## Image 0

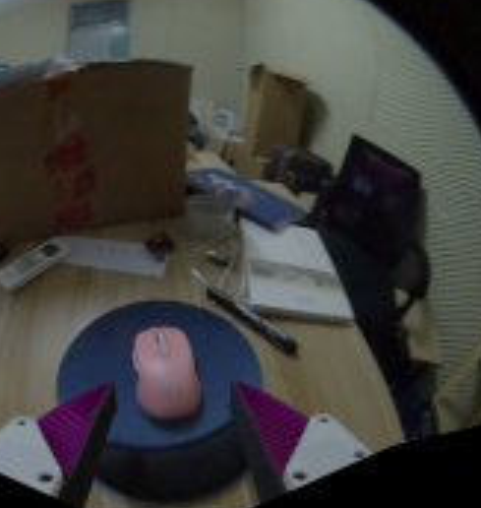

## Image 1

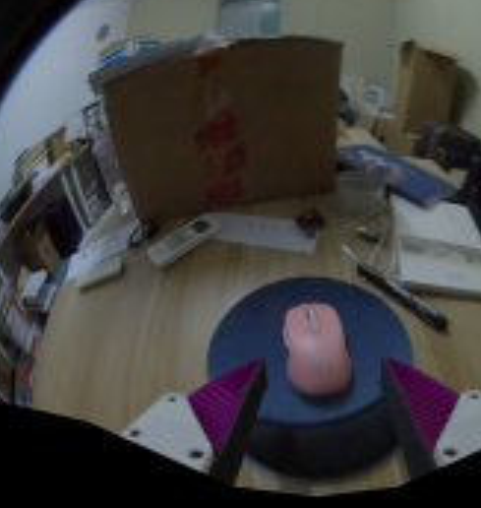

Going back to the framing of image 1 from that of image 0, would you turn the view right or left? left
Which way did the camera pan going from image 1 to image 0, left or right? right
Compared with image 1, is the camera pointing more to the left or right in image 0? right
